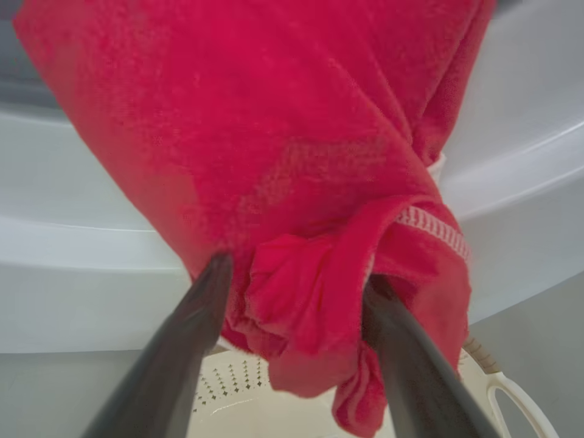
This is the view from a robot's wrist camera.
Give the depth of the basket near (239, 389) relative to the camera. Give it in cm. 32.2 cm, roughly.
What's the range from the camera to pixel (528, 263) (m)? It's 0.187 m away.
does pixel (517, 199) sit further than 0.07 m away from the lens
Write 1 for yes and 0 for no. 1
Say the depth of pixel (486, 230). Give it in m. I'd estimate 0.152 m.
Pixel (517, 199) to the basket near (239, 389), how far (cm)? My estimate is 31.4 cm.
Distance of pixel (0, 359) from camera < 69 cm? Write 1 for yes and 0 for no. 1
